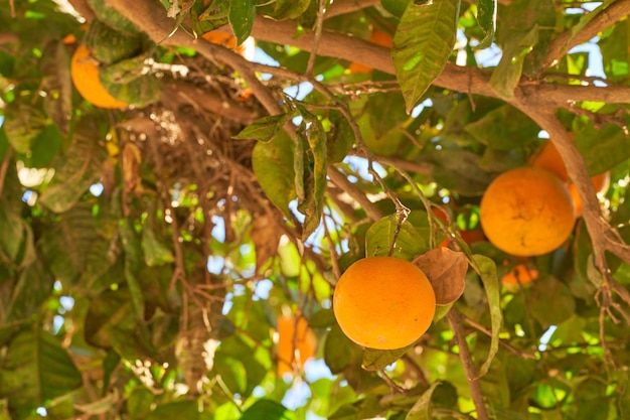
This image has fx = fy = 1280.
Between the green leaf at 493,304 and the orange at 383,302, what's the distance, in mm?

114 millimetres

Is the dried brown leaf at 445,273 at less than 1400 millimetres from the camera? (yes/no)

Yes

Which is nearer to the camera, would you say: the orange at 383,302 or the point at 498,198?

The orange at 383,302

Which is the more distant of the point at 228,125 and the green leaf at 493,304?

The point at 228,125

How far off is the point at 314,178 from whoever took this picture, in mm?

890 millimetres

